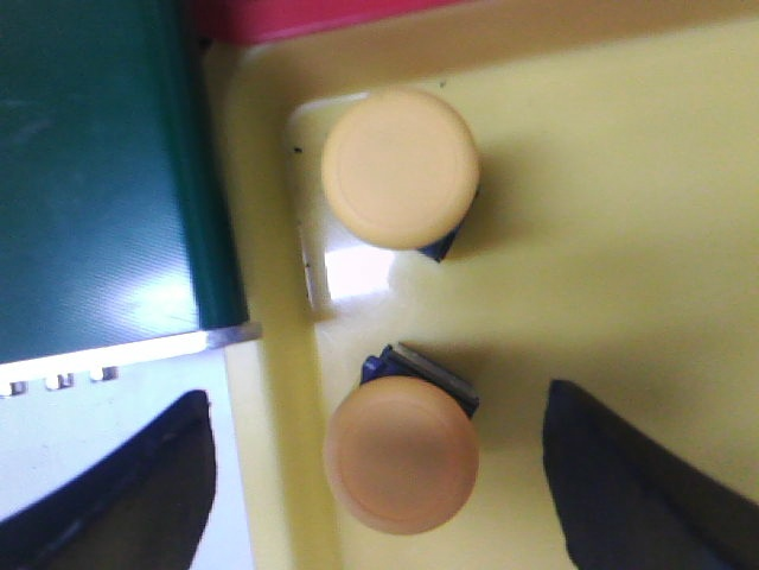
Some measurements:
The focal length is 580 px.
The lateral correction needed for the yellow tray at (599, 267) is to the right.
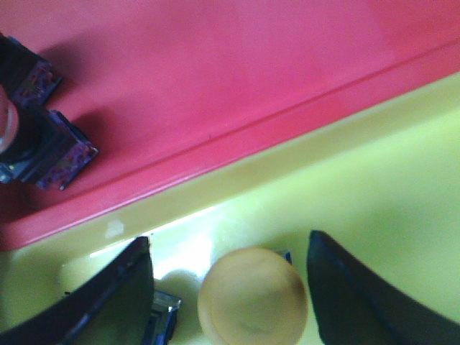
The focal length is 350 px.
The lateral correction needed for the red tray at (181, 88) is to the left.
